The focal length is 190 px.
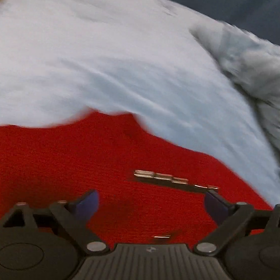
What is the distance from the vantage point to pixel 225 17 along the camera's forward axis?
86.2 cm

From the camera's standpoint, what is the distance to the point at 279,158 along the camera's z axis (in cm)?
49.6

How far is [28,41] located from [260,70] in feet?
2.232

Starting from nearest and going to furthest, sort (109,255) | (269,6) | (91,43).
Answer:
(109,255) < (91,43) < (269,6)

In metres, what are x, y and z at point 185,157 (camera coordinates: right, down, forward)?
(0.084, 0.033, 0.338)

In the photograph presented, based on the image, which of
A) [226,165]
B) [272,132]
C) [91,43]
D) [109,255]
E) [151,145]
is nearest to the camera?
[109,255]

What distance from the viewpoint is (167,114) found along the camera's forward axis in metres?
0.404

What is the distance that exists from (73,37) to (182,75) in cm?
32.3

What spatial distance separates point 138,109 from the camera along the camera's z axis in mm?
384

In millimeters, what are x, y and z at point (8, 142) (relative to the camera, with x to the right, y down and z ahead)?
(-202, 2, 232)

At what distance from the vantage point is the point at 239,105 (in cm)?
54.3

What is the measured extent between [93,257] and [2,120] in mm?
328

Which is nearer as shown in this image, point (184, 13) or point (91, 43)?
point (91, 43)

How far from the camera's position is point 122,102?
1.235 feet

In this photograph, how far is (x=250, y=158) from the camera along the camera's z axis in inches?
17.48

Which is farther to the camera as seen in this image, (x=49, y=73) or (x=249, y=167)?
(x=249, y=167)

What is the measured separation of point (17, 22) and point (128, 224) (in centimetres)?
61.3

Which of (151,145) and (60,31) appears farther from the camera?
(60,31)

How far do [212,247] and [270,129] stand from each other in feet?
1.995

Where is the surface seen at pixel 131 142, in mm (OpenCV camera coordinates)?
(-14, 4, 315)

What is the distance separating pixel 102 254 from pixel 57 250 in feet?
0.055

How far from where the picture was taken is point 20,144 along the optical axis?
24.1 centimetres

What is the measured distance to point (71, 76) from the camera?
365 millimetres
